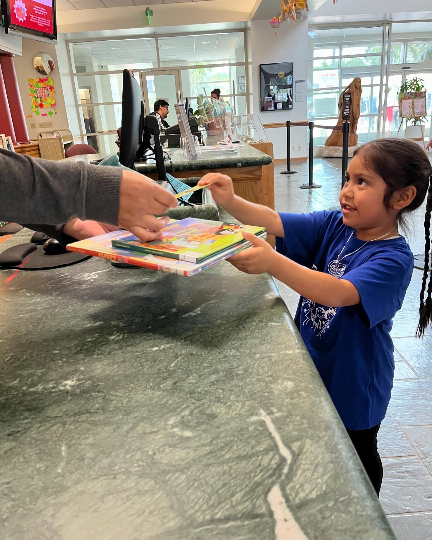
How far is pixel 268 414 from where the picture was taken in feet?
1.55

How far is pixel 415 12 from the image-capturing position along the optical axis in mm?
8430

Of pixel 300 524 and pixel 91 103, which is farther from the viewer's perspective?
pixel 91 103

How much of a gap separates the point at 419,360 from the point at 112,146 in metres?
9.52

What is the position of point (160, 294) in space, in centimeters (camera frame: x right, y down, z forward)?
(-11, 5, 84)

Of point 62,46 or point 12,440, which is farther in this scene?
point 62,46

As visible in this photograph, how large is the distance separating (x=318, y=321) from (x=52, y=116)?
9212 mm

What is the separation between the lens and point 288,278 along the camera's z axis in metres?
0.85

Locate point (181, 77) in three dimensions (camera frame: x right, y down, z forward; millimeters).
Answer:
(-767, -4336, 9234)

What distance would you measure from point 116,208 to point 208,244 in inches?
6.9

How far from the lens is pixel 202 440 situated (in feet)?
1.44

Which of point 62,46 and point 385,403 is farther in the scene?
point 62,46

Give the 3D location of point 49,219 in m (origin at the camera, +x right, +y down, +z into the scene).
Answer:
(-0.27, -0.08, 0.68)

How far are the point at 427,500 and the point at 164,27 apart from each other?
9.16 meters

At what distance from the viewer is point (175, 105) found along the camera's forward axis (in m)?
1.88

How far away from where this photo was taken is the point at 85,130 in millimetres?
9469

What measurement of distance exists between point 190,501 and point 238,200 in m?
0.92

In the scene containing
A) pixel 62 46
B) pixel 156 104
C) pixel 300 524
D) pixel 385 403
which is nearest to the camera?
pixel 300 524

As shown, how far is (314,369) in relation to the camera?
558 mm

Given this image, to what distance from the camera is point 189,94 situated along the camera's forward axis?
9656 mm

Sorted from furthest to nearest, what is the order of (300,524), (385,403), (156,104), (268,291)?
1. (156,104)
2. (385,403)
3. (268,291)
4. (300,524)

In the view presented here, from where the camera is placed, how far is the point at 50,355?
25.1 inches

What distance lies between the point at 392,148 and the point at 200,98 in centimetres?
265
